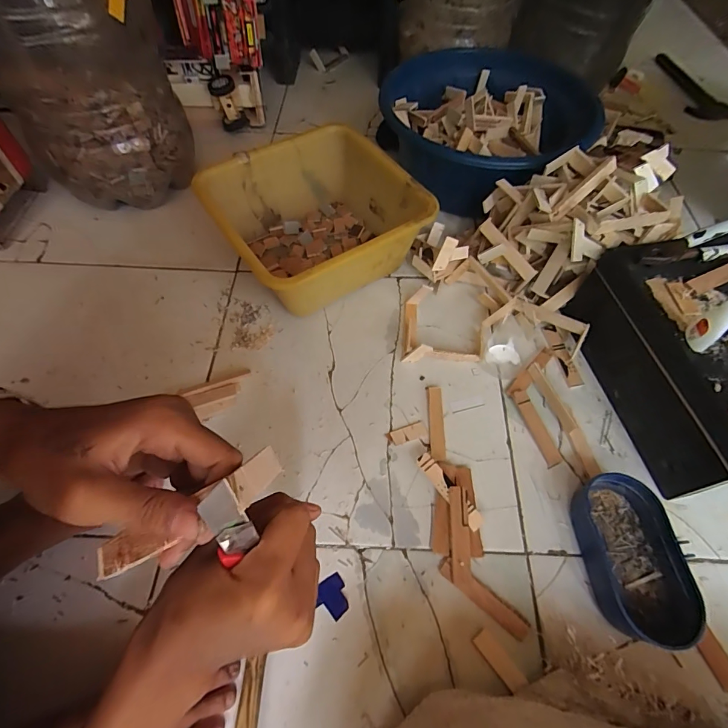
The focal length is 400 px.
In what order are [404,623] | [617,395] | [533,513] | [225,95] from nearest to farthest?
1. [404,623]
2. [533,513]
3. [617,395]
4. [225,95]

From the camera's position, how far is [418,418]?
1.707 feet

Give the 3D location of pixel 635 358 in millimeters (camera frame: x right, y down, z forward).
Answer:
(335, -6, 497)

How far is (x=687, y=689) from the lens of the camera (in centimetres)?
37.3

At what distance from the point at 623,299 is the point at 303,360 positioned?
1.328 feet

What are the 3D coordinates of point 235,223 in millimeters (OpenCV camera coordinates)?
(-206, -226, 645)

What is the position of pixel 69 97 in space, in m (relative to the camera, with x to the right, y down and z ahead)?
(-0.387, -0.350, 0.530)

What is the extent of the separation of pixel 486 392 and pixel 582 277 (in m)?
0.21

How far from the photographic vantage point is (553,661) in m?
0.39

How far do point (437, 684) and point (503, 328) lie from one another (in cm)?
41.7

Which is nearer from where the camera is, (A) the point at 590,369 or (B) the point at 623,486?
(B) the point at 623,486

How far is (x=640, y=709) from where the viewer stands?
343 mm

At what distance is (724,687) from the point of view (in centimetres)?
38.2

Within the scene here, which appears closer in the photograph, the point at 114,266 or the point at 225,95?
the point at 114,266

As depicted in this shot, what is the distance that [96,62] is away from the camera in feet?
1.78

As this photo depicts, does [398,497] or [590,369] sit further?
[590,369]

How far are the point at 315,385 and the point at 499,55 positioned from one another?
2.282 ft

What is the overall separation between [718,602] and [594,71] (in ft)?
3.02

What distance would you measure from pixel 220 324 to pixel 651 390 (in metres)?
0.57

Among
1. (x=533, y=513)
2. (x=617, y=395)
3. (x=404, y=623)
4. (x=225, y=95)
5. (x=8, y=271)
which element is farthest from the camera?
(x=225, y=95)

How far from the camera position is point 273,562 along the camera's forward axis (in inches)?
8.58

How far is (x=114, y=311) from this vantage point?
611 millimetres

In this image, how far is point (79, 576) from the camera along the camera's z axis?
42.8 centimetres
